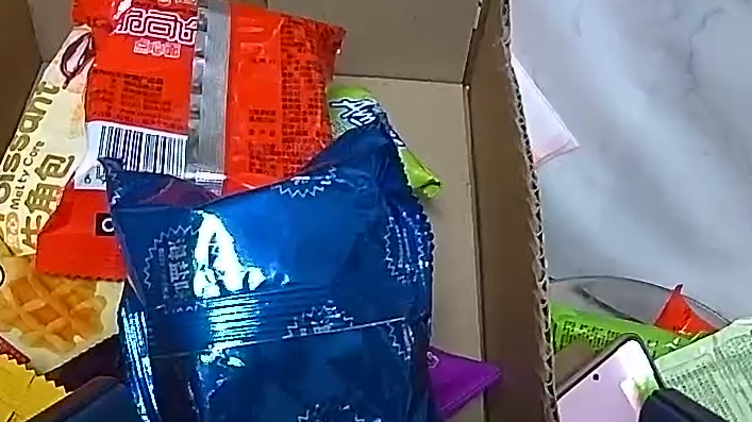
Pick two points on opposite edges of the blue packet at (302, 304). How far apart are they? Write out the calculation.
Physical size: about 7.9 cm
Opposite edges: (121, 324), (431, 291)
Size in pixels = sqrt((431 - 121)^2 + (324 - 291)^2) = 312 px
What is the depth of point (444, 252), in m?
0.285
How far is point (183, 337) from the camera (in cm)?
17.0
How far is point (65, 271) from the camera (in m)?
0.203
